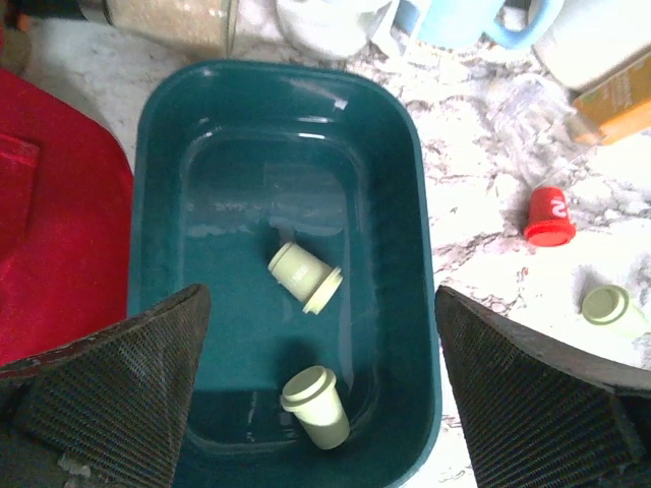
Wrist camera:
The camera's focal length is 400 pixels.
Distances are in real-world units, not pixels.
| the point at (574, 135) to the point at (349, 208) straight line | 220 millimetres. |
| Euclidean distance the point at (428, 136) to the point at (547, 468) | 288 millimetres. |
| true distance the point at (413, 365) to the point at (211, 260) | 145 millimetres. |
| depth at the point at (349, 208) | 293 millimetres. |
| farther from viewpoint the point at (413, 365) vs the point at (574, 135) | The point at (574, 135). |
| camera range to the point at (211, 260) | 264 millimetres. |
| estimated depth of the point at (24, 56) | 230 millimetres. |
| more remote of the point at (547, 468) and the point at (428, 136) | The point at (428, 136). |
